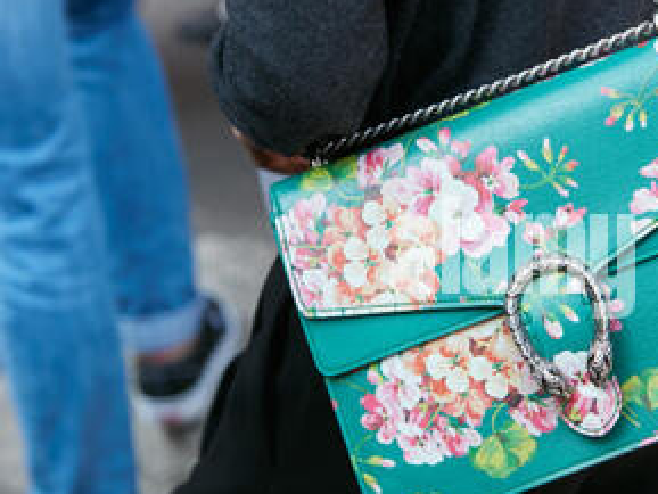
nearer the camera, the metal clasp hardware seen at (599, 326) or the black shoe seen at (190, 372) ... metal clasp hardware
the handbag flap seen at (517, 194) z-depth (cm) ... 108.2
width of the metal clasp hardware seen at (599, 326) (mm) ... 56
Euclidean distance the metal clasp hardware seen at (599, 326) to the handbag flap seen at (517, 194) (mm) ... 88
